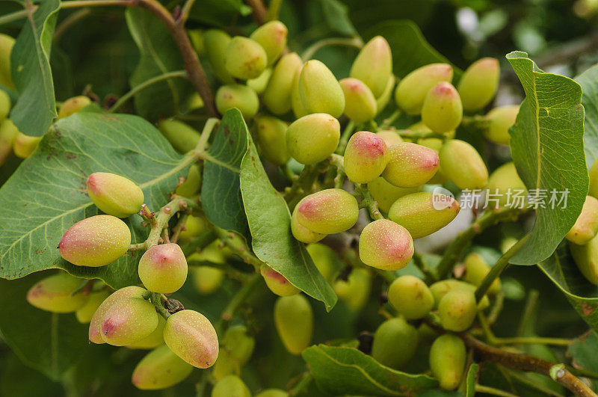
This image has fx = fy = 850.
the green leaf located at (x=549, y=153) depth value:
24.4 centimetres
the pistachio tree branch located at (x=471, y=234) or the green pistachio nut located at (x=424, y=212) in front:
the green pistachio nut
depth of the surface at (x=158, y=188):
25.4 centimetres
